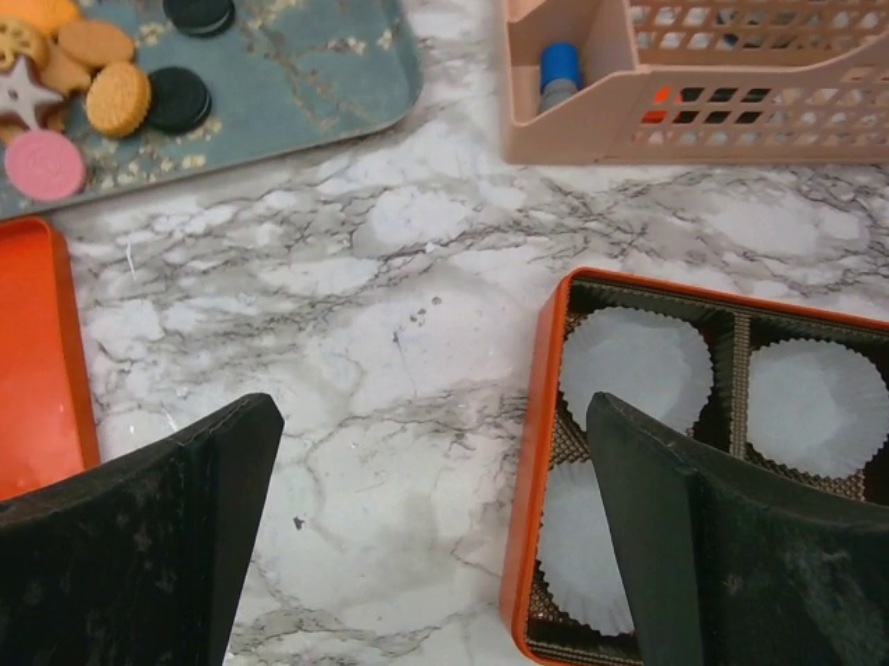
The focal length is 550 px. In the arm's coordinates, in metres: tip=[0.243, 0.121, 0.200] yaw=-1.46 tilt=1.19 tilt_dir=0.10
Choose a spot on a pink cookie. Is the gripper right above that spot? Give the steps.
Pink cookie: at (45, 165)
Where the gripper would land: (435, 468)
Gap right in the picture: about -0.246 m
Gap up in the picture: about 0.183 m
Picture right, in the arm's axes = (cos(yaw), sin(yaw)) = (cos(-1.46), sin(-1.46)) = (0.111, -0.994)
Picture up, in the arm's axes = (-sin(yaw), cos(yaw)) = (0.994, 0.111)
Move = gap right * picture right + gap up * picture up = -0.246 * (0.111, -0.994) + 0.183 * (0.994, 0.111) = (0.155, 0.265) m
Goal = tip + move = (0.243, 0.121) + (0.155, 0.265) = (0.398, 0.386) m
Distance to move = sqrt(0.155^2 + 0.265^2) = 0.307 m
Lined up (within 0.02 m)? 0.307 >= 0.02, so no
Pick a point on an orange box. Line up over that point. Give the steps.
Orange box: at (545, 634)
Where the gripper would land: (435, 468)
Gap right in the picture: about 0.055 m
Gap up in the picture: about -0.084 m
Picture right, in the arm's axes = (cos(yaw), sin(yaw)) = (cos(-1.46), sin(-1.46)) = (0.111, -0.994)
Picture up, in the arm's axes = (-sin(yaw), cos(yaw)) = (0.994, 0.111)
Move = gap right * picture right + gap up * picture up = 0.055 * (0.111, -0.994) + (-0.084) * (0.994, 0.111) = (-0.077, -0.064) m
Goal = tip + move = (0.243, 0.121) + (-0.077, -0.064) = (0.166, 0.057) m
Distance to move = sqrt((-0.077)^2 + (-0.064)^2) = 0.100 m
Lined up to begin with (within 0.02 m)? 0.100 >= 0.02, so no
